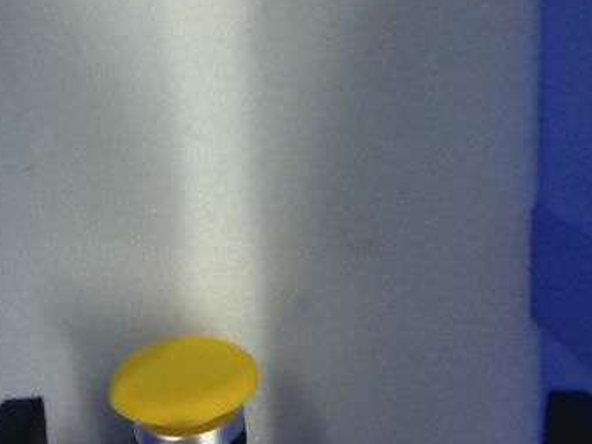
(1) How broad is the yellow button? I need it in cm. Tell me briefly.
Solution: For the yellow button, the width is 3.8 cm.
